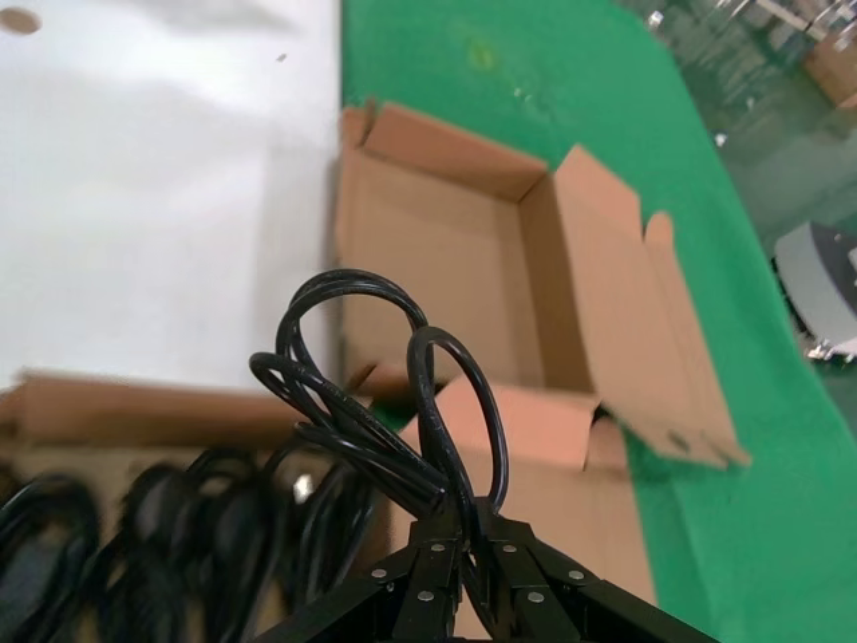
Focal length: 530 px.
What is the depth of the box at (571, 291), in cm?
50.8
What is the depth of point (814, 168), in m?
3.229
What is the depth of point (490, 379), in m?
0.423
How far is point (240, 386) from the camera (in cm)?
34.2
